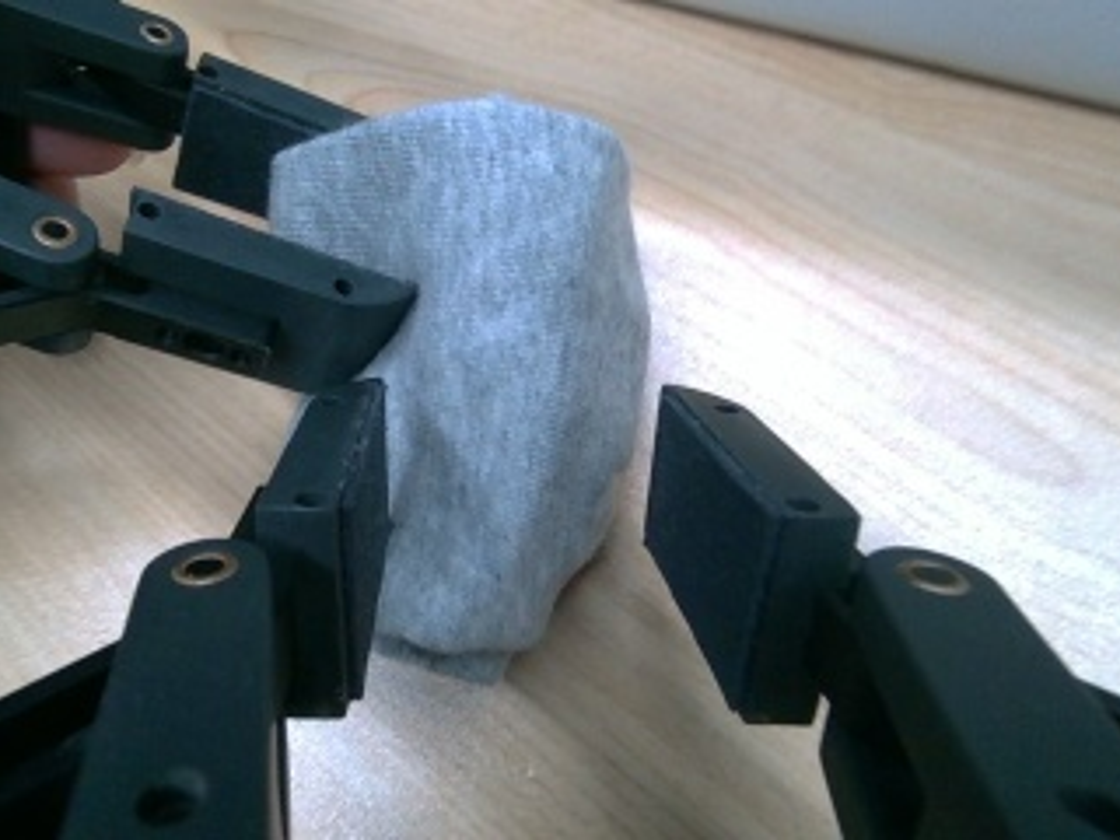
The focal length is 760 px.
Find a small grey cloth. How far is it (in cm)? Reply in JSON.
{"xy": [460, 194], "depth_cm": 10.3}
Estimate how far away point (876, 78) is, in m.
0.145
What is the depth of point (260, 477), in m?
0.139
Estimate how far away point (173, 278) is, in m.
0.102
